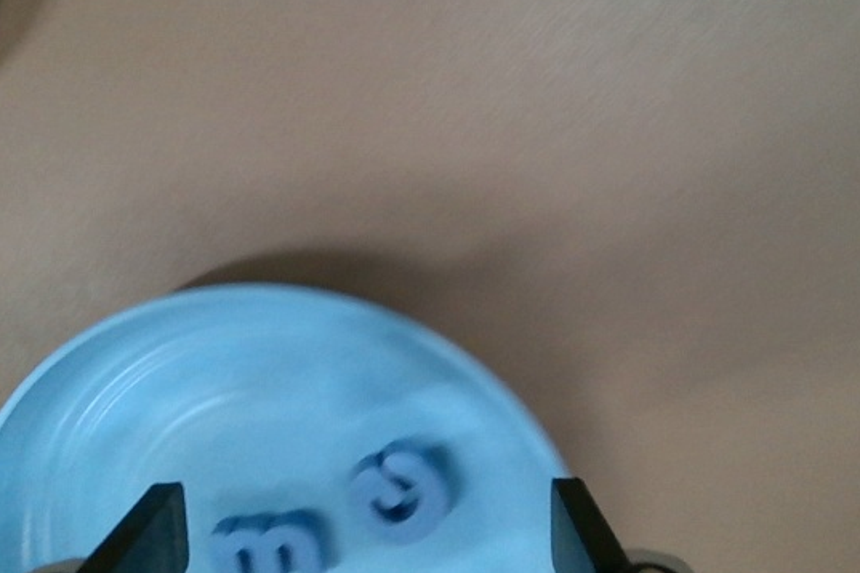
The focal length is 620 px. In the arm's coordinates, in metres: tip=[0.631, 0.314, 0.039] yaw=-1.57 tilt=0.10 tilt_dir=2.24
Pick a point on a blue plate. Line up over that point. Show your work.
Blue plate: pixel (285, 400)
Spot straight below the gripper: (386, 426)
Error right in the image: about -0.033 m
Error up in the image: about 0.008 m
Image right, in the arm's axes = (cos(yaw), sin(yaw)) = (cos(-1.57), sin(-1.57)) = (0.001, -1.000)
Image up, in the arm's axes = (-sin(yaw), cos(yaw)) = (1.000, 0.001)
Move = error right * image right + error up * image up = -0.033 * (0.001, -1.000) + 0.008 * (1.000, 0.001) = (0.008, 0.033) m
Target = tip + move = (0.631, 0.314) + (0.008, 0.033) = (0.639, 0.347) m
Length of the move = sqrt(0.008^2 + 0.033^2) = 0.034 m
Lined up already (within 0.02 m)? 0.034 >= 0.02, so no
